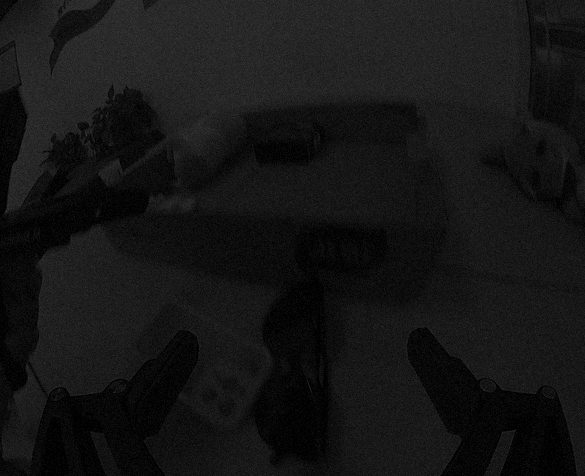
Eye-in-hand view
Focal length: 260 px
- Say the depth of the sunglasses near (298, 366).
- In camera coordinates, the sunglasses near (298, 366) have a depth of 14.7 centimetres.
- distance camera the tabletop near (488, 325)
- In camera coordinates, the tabletop near (488, 325) has a depth of 15.0 centimetres.
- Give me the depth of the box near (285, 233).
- Measured from the camera, the box near (285, 233) is 17.1 centimetres away.
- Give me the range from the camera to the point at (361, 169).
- Measured from the camera, the point at (361, 169) is 34.9 centimetres away.
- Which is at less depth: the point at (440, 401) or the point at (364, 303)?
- Out of the point at (440, 401) and the point at (364, 303), closest to the camera is the point at (440, 401).
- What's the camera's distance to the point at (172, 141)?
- The photo places the point at (172, 141) at a depth of 34.6 centimetres.
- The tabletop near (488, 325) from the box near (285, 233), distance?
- Going straight from the tabletop near (488, 325) to the box near (285, 233) covers 17.6 centimetres.
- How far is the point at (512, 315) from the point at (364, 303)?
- The 3D distance between the point at (512, 315) and the point at (364, 303) comes to 13.6 centimetres.
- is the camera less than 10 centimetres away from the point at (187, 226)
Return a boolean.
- false
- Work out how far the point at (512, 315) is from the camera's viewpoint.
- The point at (512, 315) sits 14.8 centimetres from the camera.
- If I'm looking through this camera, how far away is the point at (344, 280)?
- The distance between the camera and the point at (344, 280) comes out to 18.6 centimetres.
